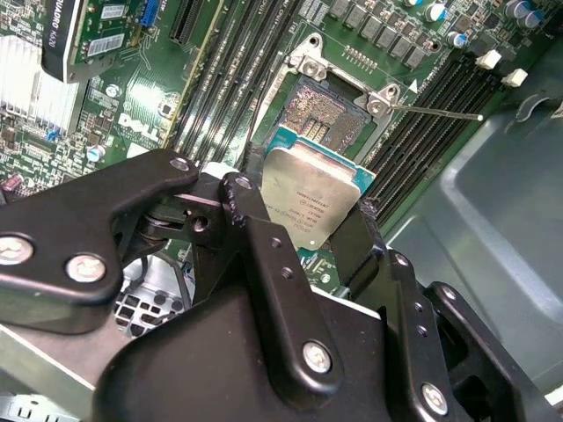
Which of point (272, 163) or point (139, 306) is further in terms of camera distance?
point (139, 306)

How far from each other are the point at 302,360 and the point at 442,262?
17.2cm

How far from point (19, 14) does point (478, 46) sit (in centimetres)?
24.9

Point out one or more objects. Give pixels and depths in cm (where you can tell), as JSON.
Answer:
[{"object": "thin lever wire", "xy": [440, 112]}, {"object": "cpu", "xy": [310, 198], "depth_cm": 15.4}]

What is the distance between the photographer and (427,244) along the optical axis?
0.222 metres

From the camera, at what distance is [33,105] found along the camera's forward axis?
20.8 centimetres

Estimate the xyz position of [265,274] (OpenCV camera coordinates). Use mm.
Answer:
(-3, 14, 75)

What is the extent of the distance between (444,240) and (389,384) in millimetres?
159

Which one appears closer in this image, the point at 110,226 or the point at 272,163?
the point at 110,226

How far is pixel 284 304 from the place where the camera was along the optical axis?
0.226ft

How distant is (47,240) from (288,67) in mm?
173

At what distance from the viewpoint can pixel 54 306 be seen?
5.5 cm

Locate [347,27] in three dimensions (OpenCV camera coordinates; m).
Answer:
(0.038, -0.101, 0.193)

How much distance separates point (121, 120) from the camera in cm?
22.1

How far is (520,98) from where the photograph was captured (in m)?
0.204

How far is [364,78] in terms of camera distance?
0.207 metres

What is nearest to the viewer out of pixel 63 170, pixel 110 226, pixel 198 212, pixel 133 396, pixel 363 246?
pixel 133 396

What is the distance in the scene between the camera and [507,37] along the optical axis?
19.5 cm
